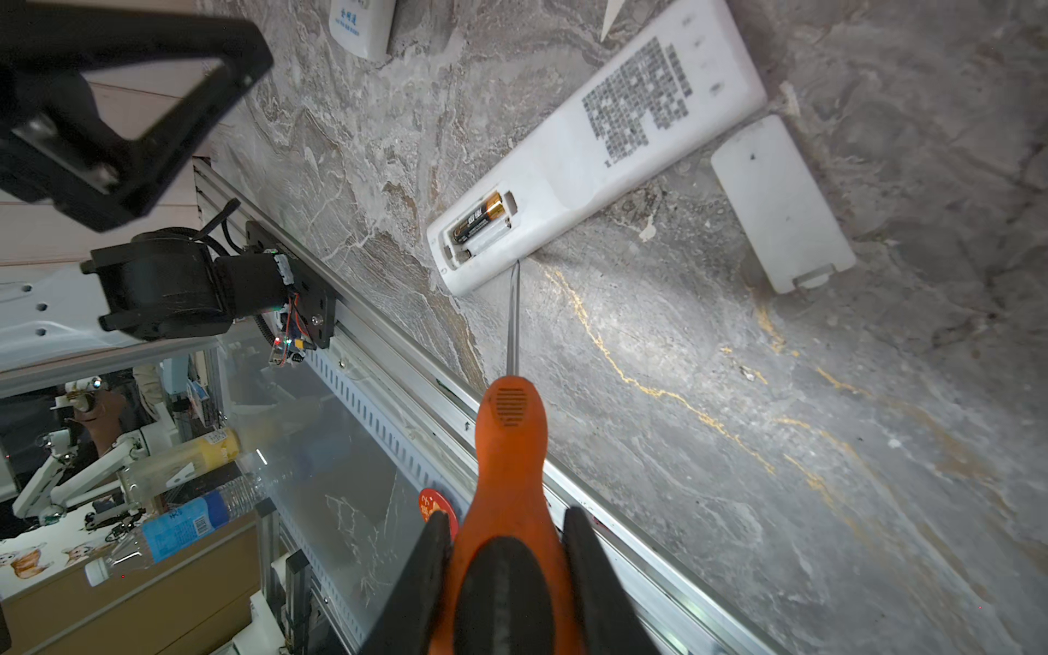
Give the pixel coordinates of a white cover plate. Answer: 781,203
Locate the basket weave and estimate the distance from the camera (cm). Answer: I don't see the basket weave anywhere in the frame.
Is there an orange screwdriver in this image? Answer: Yes.
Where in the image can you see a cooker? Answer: I can't see the cooker here.
